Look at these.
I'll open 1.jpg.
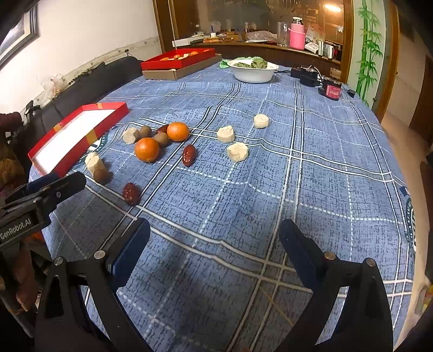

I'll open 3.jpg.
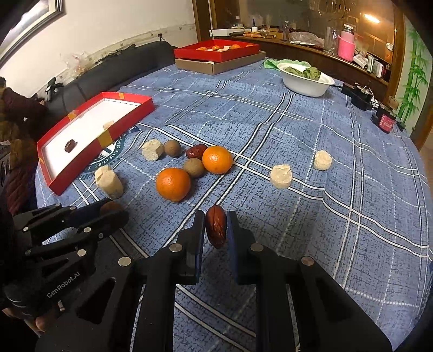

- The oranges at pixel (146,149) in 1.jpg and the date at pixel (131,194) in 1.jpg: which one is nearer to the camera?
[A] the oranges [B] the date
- [B] the date
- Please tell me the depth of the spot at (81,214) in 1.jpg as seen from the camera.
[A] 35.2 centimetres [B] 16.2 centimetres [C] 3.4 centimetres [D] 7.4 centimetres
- [B] 16.2 centimetres
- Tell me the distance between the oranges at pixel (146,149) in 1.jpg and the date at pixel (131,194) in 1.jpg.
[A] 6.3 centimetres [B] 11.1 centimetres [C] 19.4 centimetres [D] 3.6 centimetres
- [A] 6.3 centimetres
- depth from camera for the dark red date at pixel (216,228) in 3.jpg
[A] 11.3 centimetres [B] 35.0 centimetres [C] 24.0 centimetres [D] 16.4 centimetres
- [A] 11.3 centimetres
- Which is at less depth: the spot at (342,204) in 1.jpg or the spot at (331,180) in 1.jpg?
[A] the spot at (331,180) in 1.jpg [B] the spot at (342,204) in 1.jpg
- [B] the spot at (342,204) in 1.jpg
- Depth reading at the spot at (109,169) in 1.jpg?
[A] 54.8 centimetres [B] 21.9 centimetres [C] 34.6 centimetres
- [B] 21.9 centimetres
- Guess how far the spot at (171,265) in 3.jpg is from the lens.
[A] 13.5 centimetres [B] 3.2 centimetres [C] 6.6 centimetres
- [C] 6.6 centimetres
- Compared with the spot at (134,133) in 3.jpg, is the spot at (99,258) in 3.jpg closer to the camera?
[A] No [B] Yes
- [B] Yes
